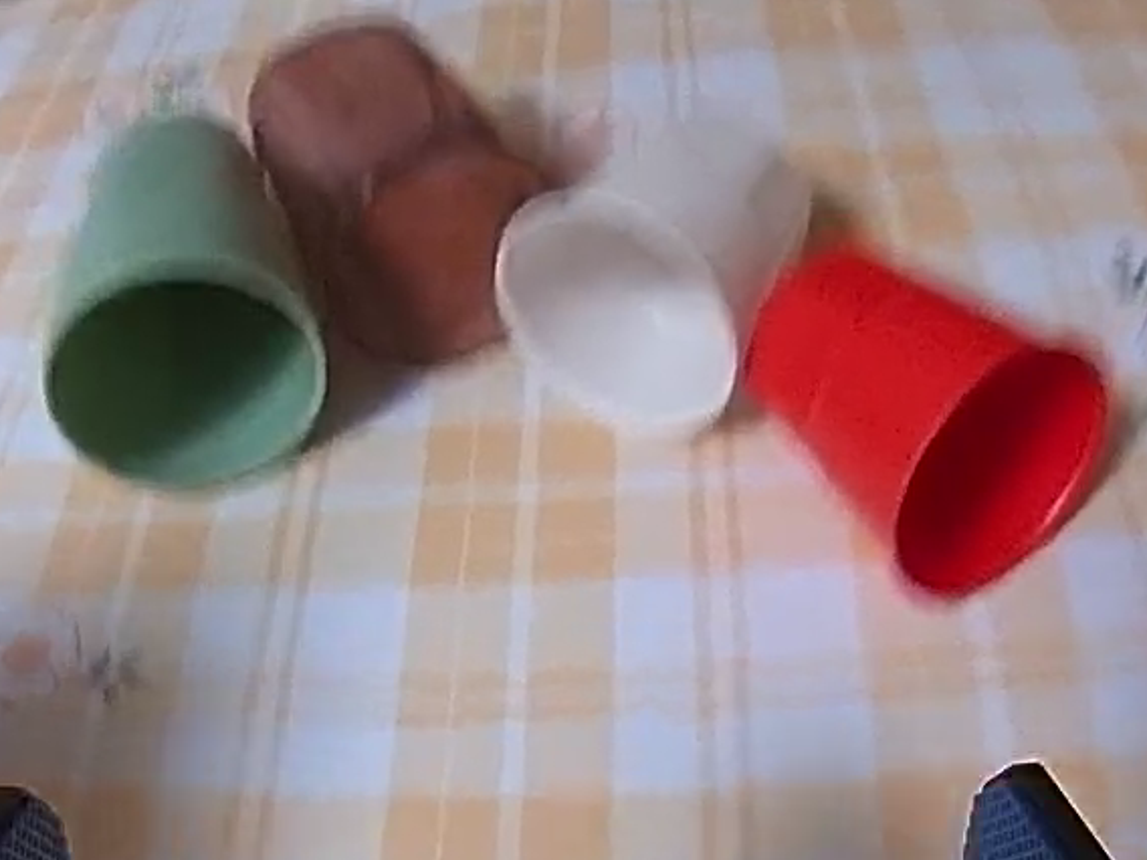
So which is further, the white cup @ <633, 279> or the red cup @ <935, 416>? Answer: The white cup.
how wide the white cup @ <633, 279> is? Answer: About 60 mm.
